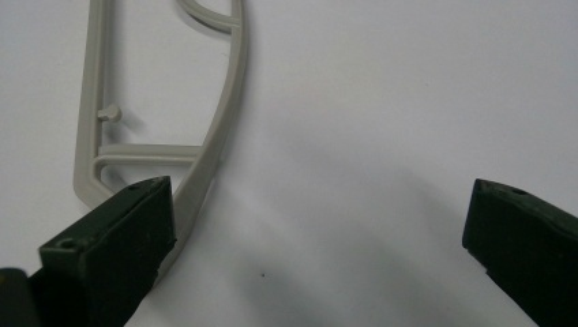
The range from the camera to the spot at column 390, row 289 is 11.3 cm.
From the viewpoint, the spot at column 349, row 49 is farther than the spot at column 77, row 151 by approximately 4.7 cm.
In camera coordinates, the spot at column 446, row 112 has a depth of 15.7 cm.
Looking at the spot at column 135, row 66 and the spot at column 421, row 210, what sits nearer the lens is the spot at column 421, row 210.
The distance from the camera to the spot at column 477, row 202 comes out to 8.0 cm.
